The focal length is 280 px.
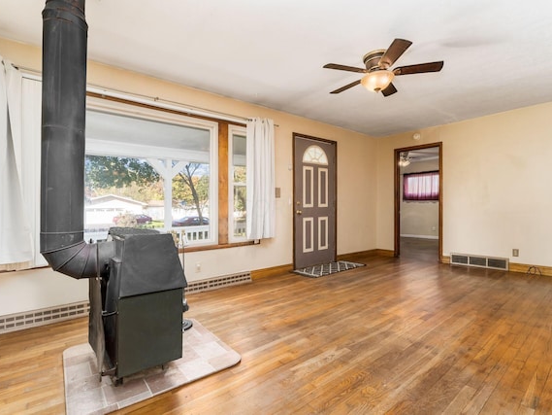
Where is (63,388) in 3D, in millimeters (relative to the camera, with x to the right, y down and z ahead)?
(-1323, 1124, 1763)

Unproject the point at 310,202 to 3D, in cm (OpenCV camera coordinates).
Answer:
(64, -9, 508)

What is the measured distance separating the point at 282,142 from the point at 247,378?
3618 millimetres

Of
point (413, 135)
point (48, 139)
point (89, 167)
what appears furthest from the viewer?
point (413, 135)

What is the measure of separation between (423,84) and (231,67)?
2.42 metres

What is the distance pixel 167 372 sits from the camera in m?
1.90

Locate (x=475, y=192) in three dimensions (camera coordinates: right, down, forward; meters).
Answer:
(3.60, -0.26, 4.96)

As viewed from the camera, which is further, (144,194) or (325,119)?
(325,119)

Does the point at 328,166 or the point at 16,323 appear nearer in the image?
the point at 16,323

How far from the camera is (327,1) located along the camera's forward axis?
83.6 inches

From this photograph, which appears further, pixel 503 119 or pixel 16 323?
pixel 503 119

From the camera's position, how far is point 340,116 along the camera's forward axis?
4856mm

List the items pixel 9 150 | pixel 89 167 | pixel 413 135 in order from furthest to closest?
1. pixel 413 135
2. pixel 89 167
3. pixel 9 150

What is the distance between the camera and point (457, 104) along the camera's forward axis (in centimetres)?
427

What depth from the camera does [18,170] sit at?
2520mm

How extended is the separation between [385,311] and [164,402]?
2.23 meters

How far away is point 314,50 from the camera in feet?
9.15

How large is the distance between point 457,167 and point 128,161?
5.46m

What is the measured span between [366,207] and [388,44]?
13.0ft

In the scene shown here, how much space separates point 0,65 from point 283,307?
3453 mm

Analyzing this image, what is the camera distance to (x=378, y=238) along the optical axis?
6.38 metres

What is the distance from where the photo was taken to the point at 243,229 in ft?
13.9

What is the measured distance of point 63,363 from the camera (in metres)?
2.02
